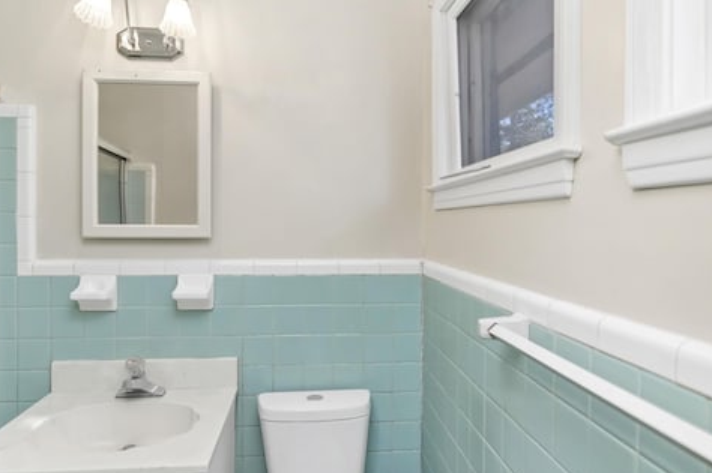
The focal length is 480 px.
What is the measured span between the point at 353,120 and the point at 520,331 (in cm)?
105

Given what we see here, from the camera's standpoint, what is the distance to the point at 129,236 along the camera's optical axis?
161 centimetres

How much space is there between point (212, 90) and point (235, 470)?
1.32 metres

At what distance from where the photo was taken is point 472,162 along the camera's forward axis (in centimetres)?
147

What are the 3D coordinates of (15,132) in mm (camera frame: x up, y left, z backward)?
(345, 1134, -1578)

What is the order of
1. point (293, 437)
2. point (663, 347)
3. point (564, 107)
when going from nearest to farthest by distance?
point (663, 347) < point (564, 107) < point (293, 437)

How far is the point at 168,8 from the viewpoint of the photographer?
5.09 ft

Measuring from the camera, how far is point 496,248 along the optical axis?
1120mm

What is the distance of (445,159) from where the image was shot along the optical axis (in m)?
1.56

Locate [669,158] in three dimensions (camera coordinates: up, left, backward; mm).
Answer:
(92, -369, -578)

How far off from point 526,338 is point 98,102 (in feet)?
4.95

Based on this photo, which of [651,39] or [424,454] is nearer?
[651,39]

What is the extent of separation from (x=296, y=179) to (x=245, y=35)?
53cm

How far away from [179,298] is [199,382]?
305 millimetres

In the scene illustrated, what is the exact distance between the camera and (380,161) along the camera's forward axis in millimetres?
1745

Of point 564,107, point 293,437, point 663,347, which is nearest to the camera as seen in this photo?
point 663,347

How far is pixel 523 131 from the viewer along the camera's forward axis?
3.71 feet

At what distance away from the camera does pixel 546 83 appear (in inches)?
40.2

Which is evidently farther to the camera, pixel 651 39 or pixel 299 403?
pixel 299 403

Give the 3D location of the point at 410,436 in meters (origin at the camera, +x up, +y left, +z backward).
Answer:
(-0.72, -0.20, -1.75)

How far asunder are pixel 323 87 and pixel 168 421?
4.02 feet

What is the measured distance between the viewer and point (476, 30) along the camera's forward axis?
1429mm
